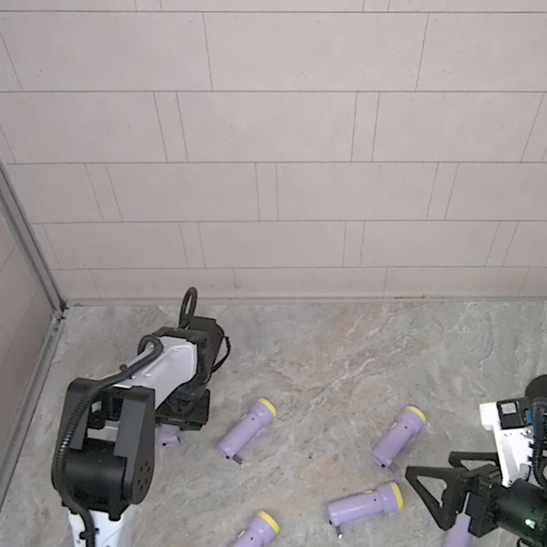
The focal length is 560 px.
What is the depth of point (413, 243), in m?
1.148
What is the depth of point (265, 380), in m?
1.082
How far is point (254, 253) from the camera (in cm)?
114.5
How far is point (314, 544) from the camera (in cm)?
87.7
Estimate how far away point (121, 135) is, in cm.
95.9
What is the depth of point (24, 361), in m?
1.108
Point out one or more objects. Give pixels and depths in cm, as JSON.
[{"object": "purple flashlight", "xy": [413, 420], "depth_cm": 98.4}, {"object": "purple flashlight", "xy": [341, 511], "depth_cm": 87.8}, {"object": "purple flashlight", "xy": [262, 529], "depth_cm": 85.6}]
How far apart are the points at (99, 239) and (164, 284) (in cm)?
16.4
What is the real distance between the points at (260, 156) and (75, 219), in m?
0.384
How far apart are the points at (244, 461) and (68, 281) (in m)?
0.574
